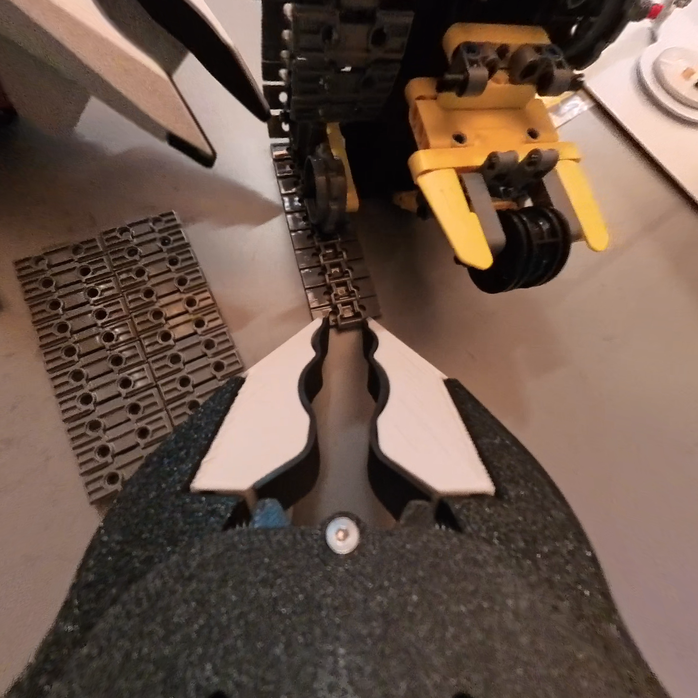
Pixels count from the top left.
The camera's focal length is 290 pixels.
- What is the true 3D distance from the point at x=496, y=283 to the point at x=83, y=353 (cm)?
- 18.1 cm
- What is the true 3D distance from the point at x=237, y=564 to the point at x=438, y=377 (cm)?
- 7.2 cm
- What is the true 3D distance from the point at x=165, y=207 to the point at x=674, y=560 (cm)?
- 33.0 cm
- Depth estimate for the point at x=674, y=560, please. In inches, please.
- About 6.0 in from the camera.
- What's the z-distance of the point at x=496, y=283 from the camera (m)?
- Maybe 0.111 m.
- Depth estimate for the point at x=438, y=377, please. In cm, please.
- The point at x=438, y=377 sits about 9.6 cm away.
